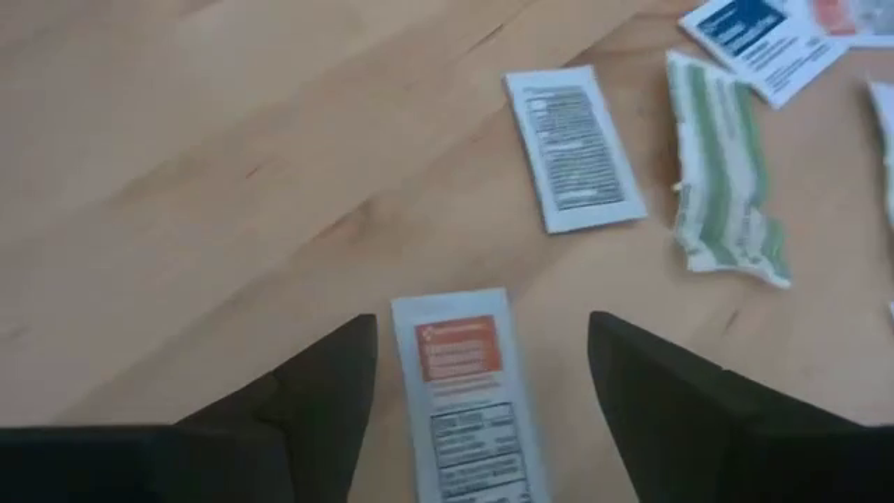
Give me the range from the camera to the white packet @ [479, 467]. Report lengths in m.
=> Depth: 0.109 m.
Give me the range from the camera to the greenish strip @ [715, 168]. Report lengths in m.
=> Depth: 0.145 m.
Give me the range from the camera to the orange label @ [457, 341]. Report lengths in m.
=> Depth: 0.120 m.
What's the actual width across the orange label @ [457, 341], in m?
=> roughly 0.014 m
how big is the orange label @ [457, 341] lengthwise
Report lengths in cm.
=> I'd say 2.0 cm.
